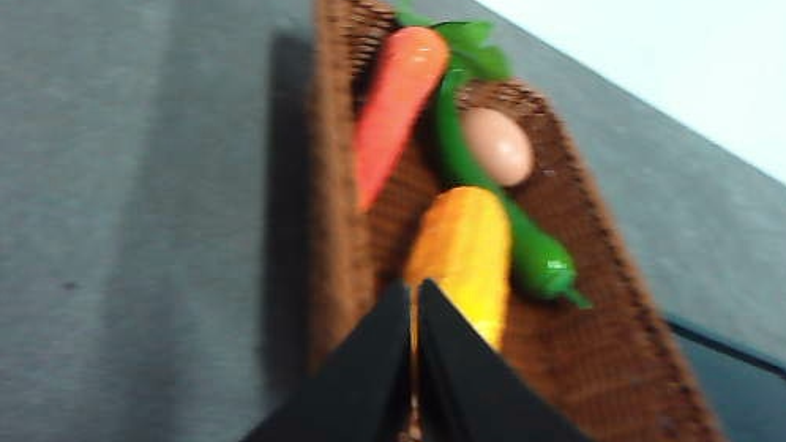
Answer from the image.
left/right distance from the fingertips to the green pepper seen at x=527, y=245 Answer: right by 2.4 in
Is the corn seen at x=461, y=254 sitting left or right of the fingertips? Answer: right
Is the pale egg seen at x=496, y=146 located on the left relative to the gripper in this image? Answer: no
if the hand moves 20 in straight ahead, does it still fall short of the red-orange carrot seen at x=395, y=111 Answer: no
left or right of the gripper, the red-orange carrot seen at x=395, y=111? Answer: left
